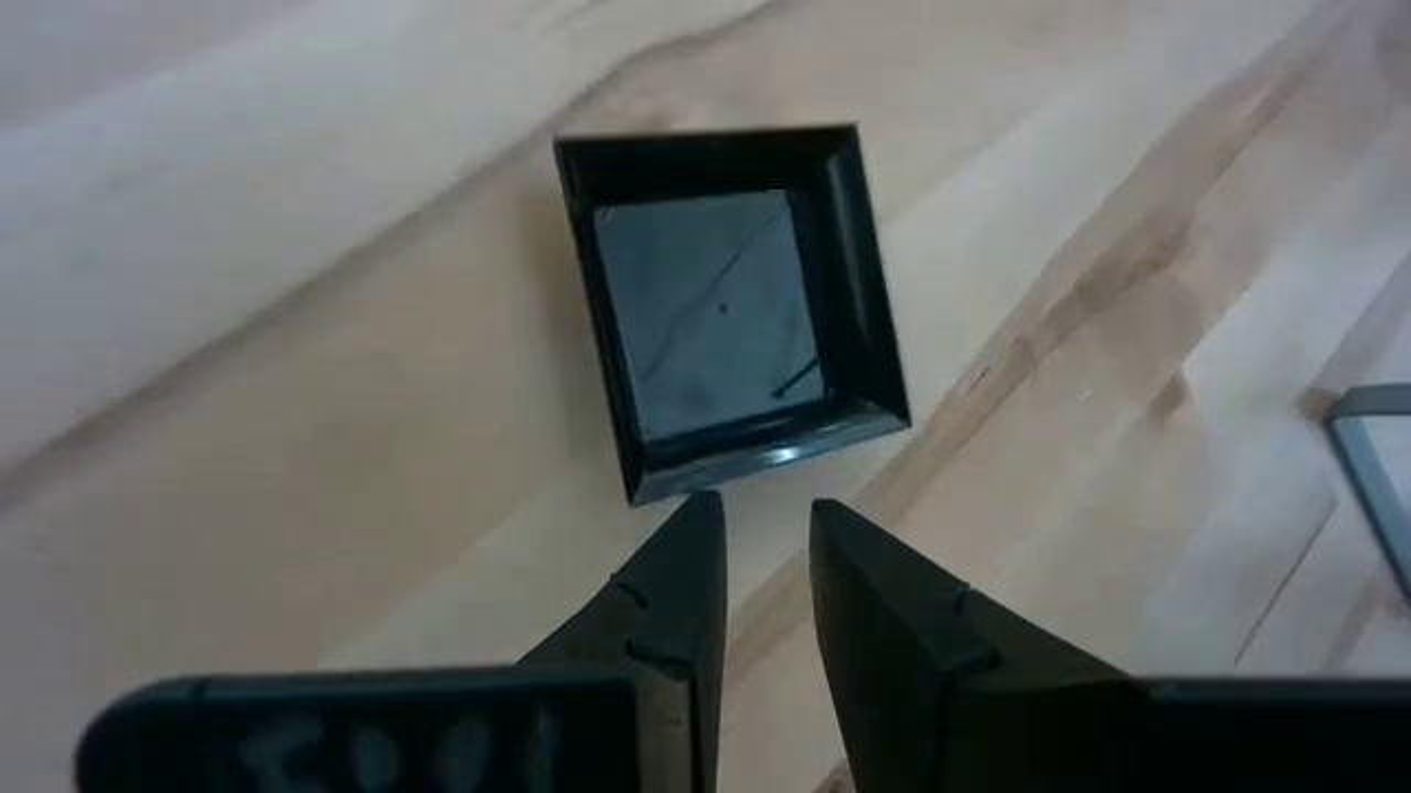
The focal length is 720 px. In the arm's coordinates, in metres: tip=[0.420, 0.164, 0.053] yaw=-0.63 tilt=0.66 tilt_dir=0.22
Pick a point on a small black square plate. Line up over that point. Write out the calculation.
Small black square plate: at (722, 216)
Where the gripper would land: (682, 521)
Offset right in the image ≈ 0.004 m
Offset up in the image ≈ 0.060 m
Image right, in the arm's axes = (cos(yaw), sin(yaw)) = (cos(-0.63), sin(-0.63)) = (0.808, -0.589)
Image up, in the arm's axes = (-sin(yaw), cos(yaw)) = (0.589, 0.808)
Move = offset right × image right + offset up × image up = 0.004 × (0.808, -0.589) + 0.060 × (0.589, 0.808) = (0.039, 0.046) m
Goal = tip + move = (0.420, 0.164) + (0.039, 0.046) = (0.459, 0.210) m
Length of the move = √(0.039² + 0.046²) = 0.060 m
Lined up before moving (within 0.02 m)? 0.060 ≥ 0.02, so no
